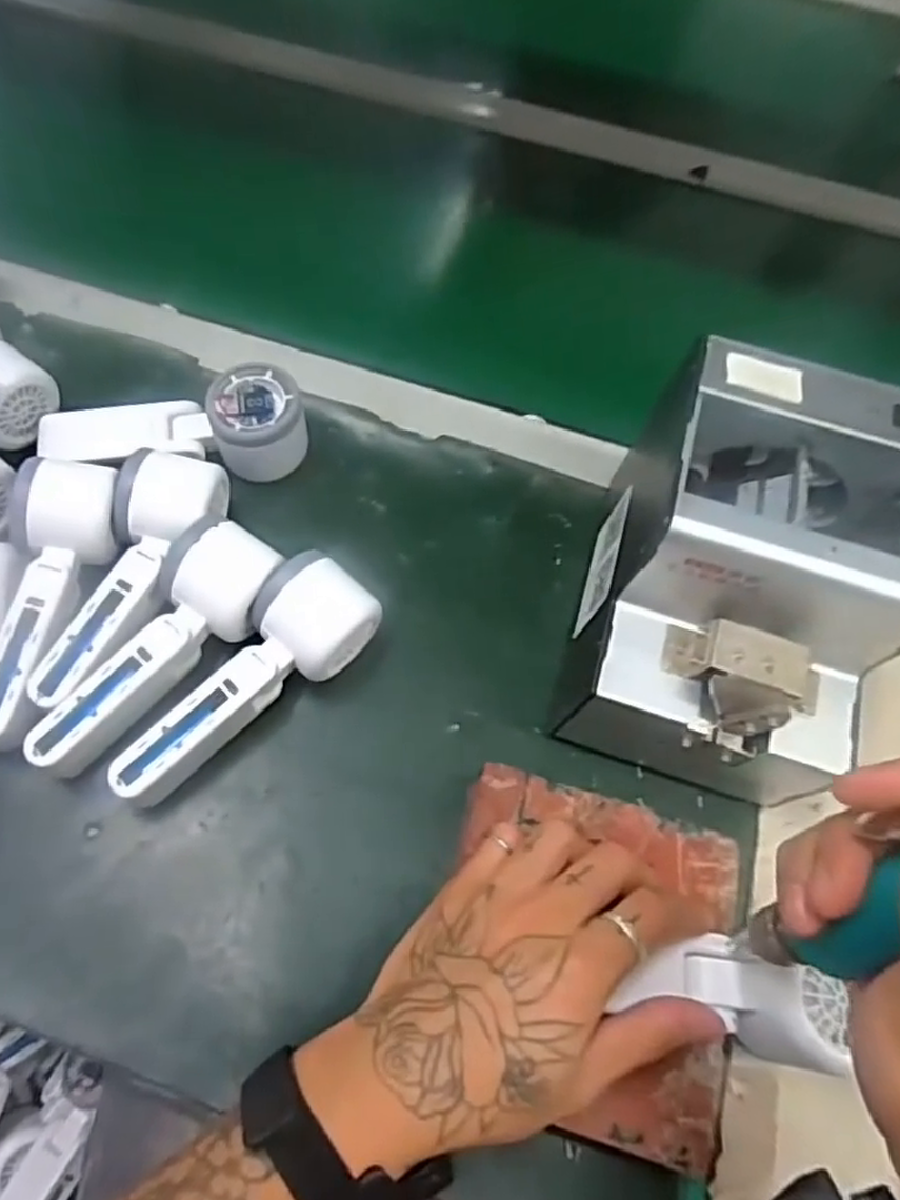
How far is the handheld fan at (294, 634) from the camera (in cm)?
42.0
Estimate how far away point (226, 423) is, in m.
0.46
